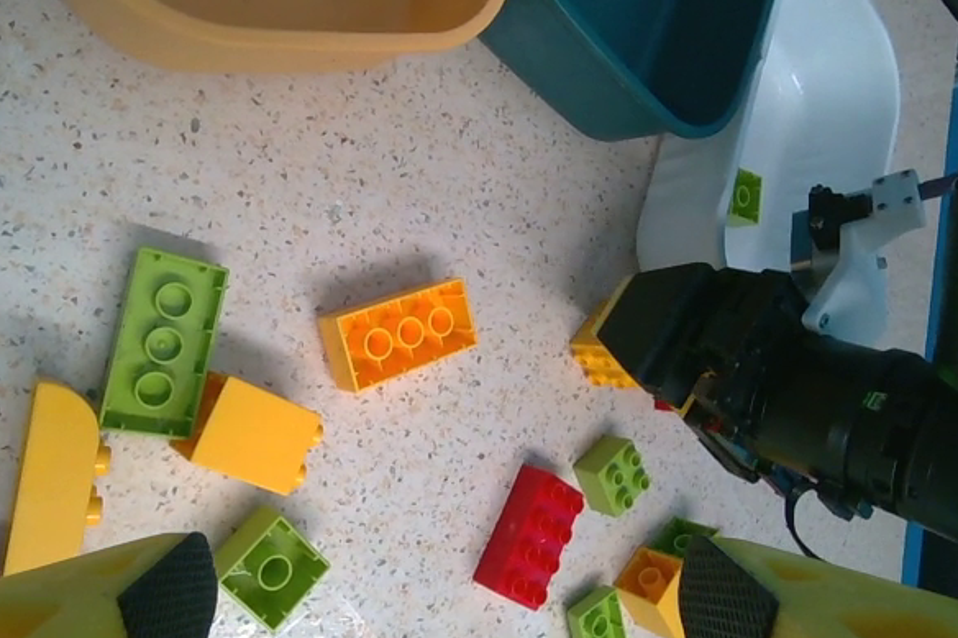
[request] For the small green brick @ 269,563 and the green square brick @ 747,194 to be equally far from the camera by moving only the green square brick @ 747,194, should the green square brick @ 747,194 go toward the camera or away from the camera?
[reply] toward the camera
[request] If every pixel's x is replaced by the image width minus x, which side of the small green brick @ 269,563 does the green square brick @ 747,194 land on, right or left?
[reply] left
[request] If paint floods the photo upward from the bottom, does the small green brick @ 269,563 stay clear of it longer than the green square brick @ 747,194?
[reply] no
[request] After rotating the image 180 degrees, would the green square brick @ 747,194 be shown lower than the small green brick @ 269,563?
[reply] yes
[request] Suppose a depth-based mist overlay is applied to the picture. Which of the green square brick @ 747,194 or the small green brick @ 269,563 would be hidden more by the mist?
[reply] the green square brick
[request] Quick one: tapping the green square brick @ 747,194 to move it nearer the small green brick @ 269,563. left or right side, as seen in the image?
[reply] right
